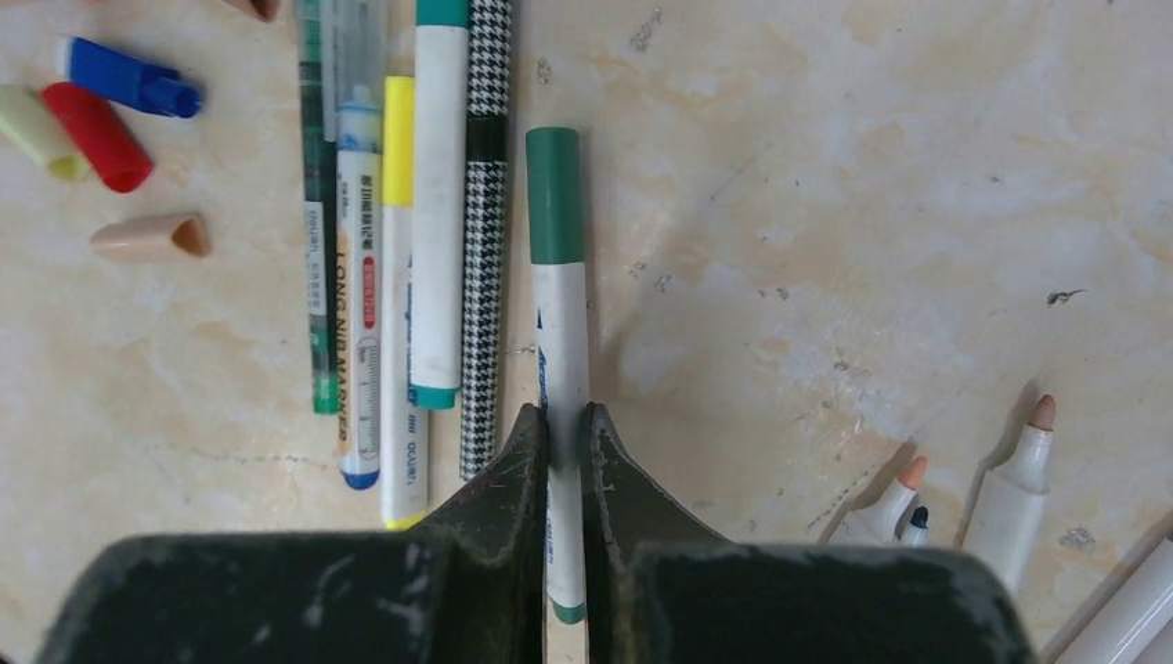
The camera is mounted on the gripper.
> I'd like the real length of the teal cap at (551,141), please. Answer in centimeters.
3.0 centimetres
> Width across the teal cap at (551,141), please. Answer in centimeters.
1.2 centimetres
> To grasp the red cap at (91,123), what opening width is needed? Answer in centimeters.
1.3 centimetres
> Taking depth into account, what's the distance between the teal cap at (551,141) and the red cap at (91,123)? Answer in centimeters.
13.6 centimetres
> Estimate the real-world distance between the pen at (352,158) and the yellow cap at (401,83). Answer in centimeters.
2.2 centimetres
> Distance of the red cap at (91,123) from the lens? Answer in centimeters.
16.6 centimetres
